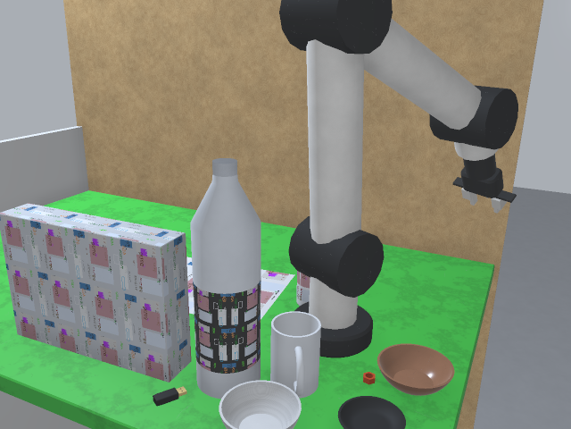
1. Which is more close to camera, the bottle @ (x=226, y=284) or the bowl @ (x=415, y=368)?
[A] the bottle
[B] the bowl
A
2. What's the distance from my viewpoint to the mug @ (x=295, y=351)?
[A] 119.4 centimetres
[B] 67.3 centimetres
B
3. Could you estimate how far the spot at pixel (x=99, y=298) is from the camera?
[A] 119.9 centimetres
[B] 74.0 centimetres
[C] 194.3 centimetres
[D] 314.9 centimetres
B
4. Looking at this photo, what's the depth of the box @ (x=99, y=287)?
[A] 333.6 centimetres
[B] 73.4 centimetres
[C] 156.4 centimetres
B
5. Does the spot at pixel (x=418, y=263) appear closer to the camera than the spot at pixel (x=342, y=124) in this picture?
[A] No
[B] Yes
A
6. What's the camera's distance to the spot at pixel (x=257, y=313)?
[A] 69.3 centimetres
[B] 116.0 centimetres
[C] 194.3 centimetres
A
7. Nearer to camera: the spot at pixel (x=51, y=319), or the spot at pixel (x=244, y=416)?
[A] the spot at pixel (x=51, y=319)
[B] the spot at pixel (x=244, y=416)
B
8. Estimate depth: the spot at pixel (x=83, y=273).
[A] 35.5 centimetres
[B] 73.9 centimetres
B
